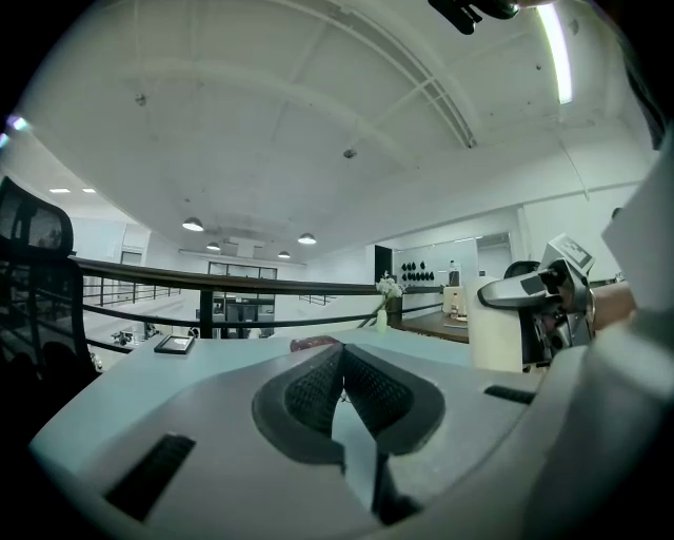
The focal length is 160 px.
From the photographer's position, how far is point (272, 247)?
5.661 metres

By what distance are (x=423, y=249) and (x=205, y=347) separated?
525.5cm

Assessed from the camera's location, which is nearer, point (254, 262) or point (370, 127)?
point (370, 127)

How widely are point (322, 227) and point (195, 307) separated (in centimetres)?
558.5

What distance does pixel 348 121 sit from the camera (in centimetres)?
194.9

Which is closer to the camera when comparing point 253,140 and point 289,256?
point 253,140

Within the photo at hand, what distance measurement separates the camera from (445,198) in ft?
7.916

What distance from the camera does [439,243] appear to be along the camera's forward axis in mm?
4236

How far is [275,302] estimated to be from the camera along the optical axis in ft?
21.543

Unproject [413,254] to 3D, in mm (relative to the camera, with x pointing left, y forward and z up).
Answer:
(-2365, 4846, 420)

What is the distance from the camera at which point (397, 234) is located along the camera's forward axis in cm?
318.2

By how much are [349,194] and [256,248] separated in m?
3.780

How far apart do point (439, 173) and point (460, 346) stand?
318.3 cm

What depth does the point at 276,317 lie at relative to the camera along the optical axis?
6.501m

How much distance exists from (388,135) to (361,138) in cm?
51.7

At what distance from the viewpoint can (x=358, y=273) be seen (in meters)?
4.543

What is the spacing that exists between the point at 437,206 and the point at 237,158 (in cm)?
394.4

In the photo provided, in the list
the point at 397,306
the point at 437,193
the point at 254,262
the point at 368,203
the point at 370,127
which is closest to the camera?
the point at 397,306

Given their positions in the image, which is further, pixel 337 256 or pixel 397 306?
pixel 337 256

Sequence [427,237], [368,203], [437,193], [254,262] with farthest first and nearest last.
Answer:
[254,262]
[427,237]
[368,203]
[437,193]

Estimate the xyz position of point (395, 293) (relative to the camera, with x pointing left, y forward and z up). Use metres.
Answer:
(-0.290, 0.799, -0.136)

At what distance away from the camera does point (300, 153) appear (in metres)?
2.618

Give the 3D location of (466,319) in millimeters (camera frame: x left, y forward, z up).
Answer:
(-1049, 1088, -428)
